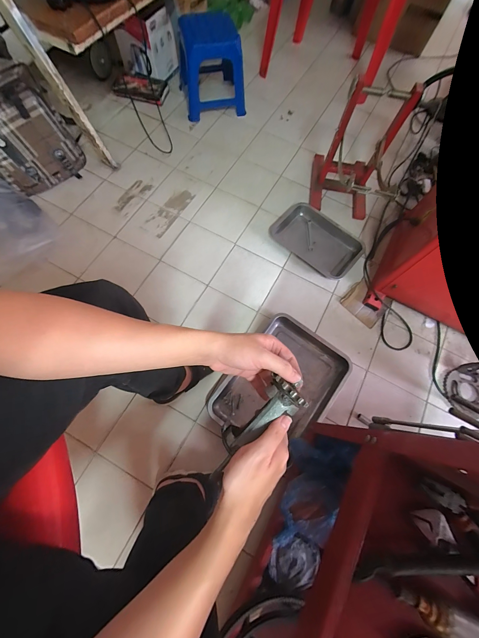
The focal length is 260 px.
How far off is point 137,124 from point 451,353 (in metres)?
1.467

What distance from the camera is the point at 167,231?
3.097ft

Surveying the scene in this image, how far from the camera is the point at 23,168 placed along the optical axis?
0.857 metres

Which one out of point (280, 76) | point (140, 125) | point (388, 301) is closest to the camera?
point (388, 301)

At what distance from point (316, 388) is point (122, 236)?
2.789 feet

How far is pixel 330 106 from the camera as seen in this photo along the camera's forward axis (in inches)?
44.84

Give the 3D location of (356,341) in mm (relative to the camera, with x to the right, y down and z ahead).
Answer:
(384, 73, 836)

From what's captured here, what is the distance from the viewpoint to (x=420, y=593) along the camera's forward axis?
0.337 meters

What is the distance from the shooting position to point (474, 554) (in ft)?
1.155

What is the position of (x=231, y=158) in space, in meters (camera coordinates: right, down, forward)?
(-0.032, -0.658, 1.047)

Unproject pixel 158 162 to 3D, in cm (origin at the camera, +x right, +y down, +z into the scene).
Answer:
(-32.7, -63.4, 103.4)

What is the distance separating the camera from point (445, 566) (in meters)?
0.343

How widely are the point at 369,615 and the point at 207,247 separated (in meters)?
0.930

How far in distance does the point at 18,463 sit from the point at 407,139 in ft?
5.048

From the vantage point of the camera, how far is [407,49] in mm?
1190

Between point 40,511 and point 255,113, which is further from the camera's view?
point 255,113

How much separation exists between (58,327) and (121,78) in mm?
1381

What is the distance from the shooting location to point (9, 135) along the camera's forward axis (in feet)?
2.622

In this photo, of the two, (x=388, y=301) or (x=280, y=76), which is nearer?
(x=388, y=301)

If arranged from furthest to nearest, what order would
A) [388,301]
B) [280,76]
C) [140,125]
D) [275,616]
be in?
1. [280,76]
2. [140,125]
3. [388,301]
4. [275,616]

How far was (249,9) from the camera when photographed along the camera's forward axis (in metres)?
1.269

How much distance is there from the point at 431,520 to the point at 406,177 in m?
1.135
